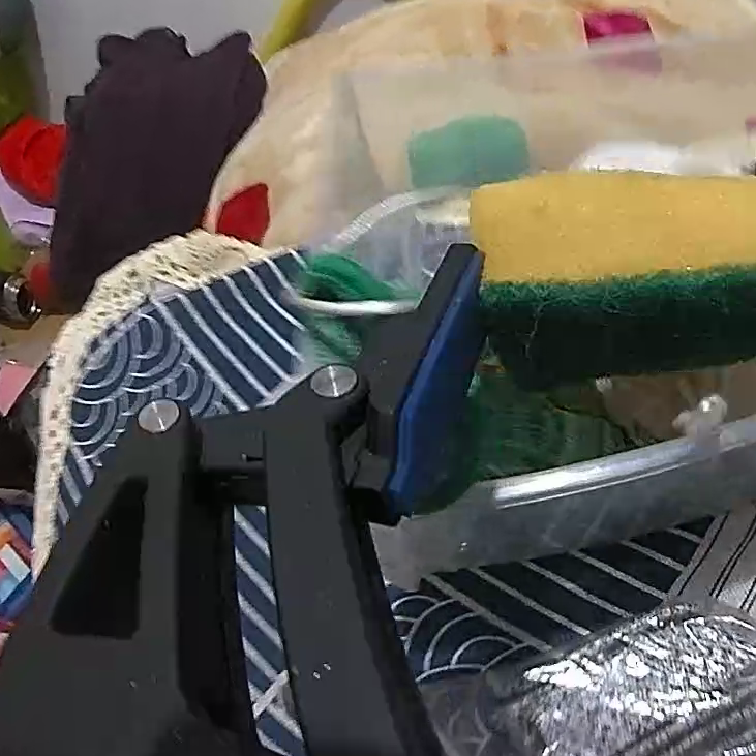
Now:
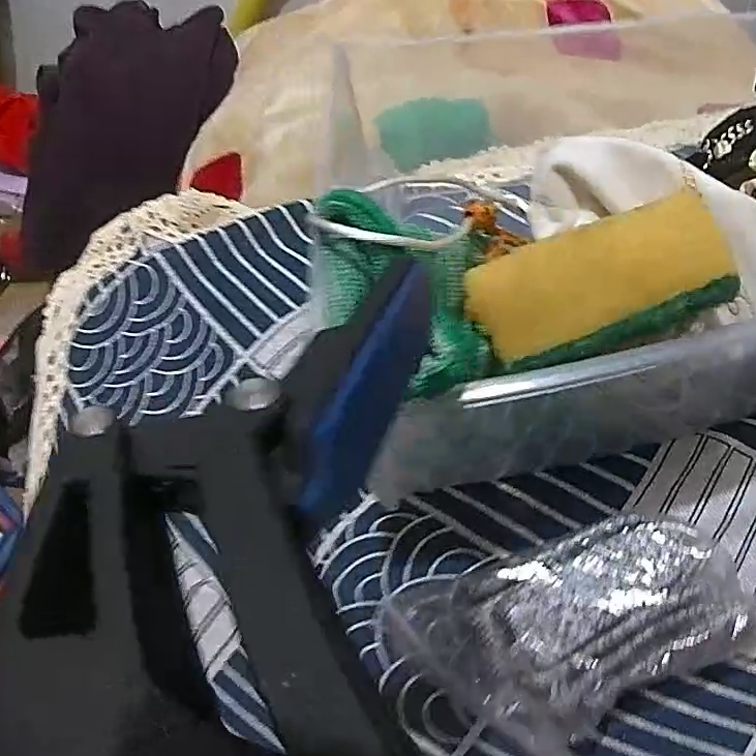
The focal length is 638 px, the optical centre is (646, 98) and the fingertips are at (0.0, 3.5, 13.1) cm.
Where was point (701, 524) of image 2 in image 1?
out of view
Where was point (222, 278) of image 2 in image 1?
[229, 331]
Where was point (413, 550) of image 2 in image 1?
[434, 636]
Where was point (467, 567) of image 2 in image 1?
[495, 655]
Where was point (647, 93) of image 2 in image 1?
[691, 108]
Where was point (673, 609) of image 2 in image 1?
[725, 711]
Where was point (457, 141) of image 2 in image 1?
[495, 164]
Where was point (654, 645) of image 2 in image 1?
[702, 750]
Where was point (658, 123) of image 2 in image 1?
[704, 142]
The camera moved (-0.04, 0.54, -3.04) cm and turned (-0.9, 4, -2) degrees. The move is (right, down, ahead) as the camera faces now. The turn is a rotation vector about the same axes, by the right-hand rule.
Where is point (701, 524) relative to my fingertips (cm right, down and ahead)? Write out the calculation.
Match in image 1: out of view, so can't triangulate
Depth by eye: about 17.0 cm
Right of the camera: about 1.7 cm
Down from the camera: about 13.6 cm
From the fingertips = (right, down, depth) - fingertips = (1.7, 13.6, 17.0) - (0.0, 3.5, 13.1) = (1.7, 10.1, 3.9) cm
Between the fingers? no
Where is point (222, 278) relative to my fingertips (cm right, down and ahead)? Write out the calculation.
Match in image 1: (229, 331)
Lens distortion: too large to triangulate
Depth by eye: about 21.6 cm
Right of the camera: about -17.8 cm
Down from the camera: about 7.6 cm
From the fingertips = (right, down, depth) - fingertips = (-17.8, 7.6, 21.6) - (0.0, 3.5, 13.1) = (-17.8, 4.1, 8.5) cm
Between the fingers? no
